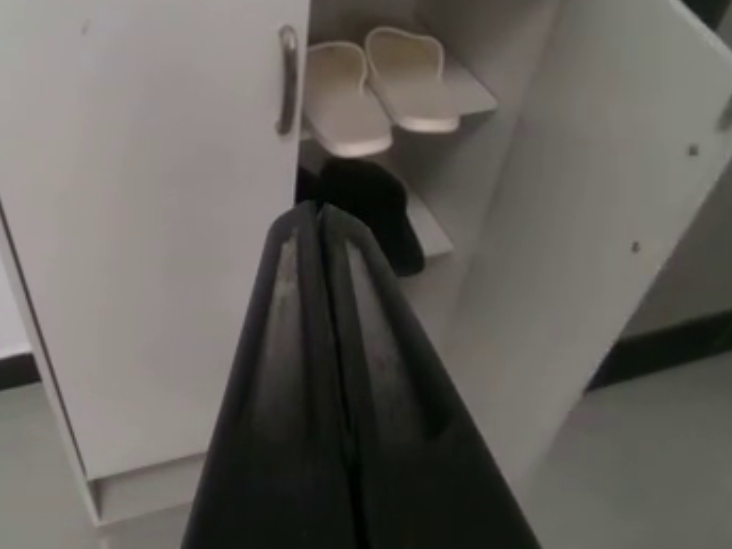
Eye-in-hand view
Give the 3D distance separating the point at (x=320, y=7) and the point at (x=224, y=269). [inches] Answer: 13.6 inches
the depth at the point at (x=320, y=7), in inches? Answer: 30.9 inches
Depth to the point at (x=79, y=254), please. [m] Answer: 0.536 metres
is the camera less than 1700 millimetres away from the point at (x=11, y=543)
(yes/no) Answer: Yes
